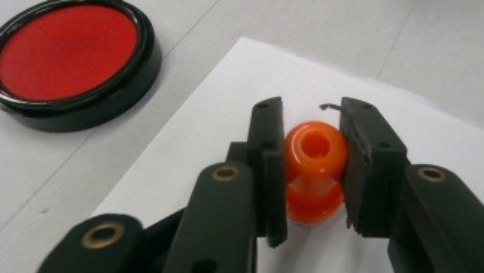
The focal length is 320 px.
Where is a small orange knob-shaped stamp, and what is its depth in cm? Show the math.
Position in the image: (316, 149)
Endpoints: (315, 123), (315, 223)
Apparent span = 223 - 123 = 100 px
Actual span ≈ 3.3 cm
Distance = focal length * actual span / apparent span = 320 * 3.3 / 100 = 10.6 cm
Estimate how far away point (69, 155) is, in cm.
12.4
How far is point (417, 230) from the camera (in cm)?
6.5
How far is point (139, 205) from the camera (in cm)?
11.5
